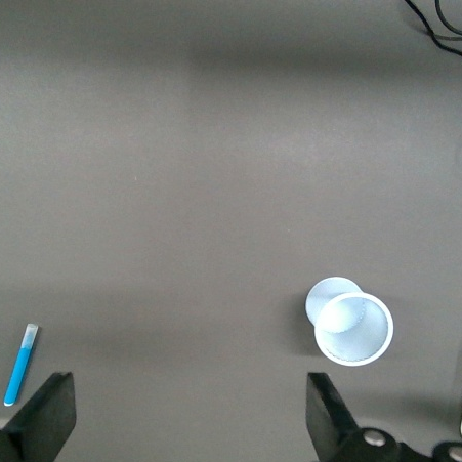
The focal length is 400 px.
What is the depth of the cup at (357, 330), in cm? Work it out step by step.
True span ≈ 12.0 cm
Opposite edges: (307, 298), (385, 349)
Apparent span = √((385 − 307)² + (349 − 298)²) = 93 px
Depth = focal length × true span ÷ apparent span = 400 × 12.0 ÷ 93 = 51.6 cm
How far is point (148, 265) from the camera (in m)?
0.561
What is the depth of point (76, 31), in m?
0.519
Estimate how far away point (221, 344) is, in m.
0.573
